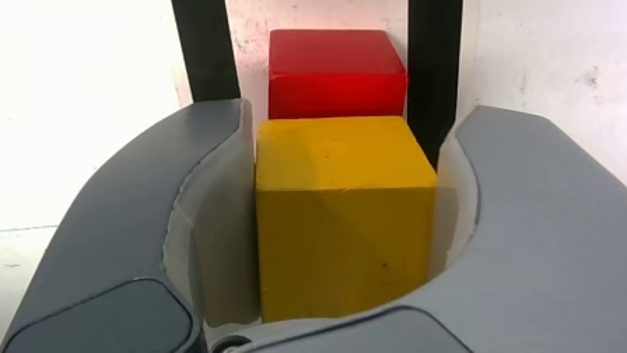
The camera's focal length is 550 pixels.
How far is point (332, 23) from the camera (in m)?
0.188
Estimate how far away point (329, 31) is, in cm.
18.8
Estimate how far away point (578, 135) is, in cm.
20.8
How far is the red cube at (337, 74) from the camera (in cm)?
15.8
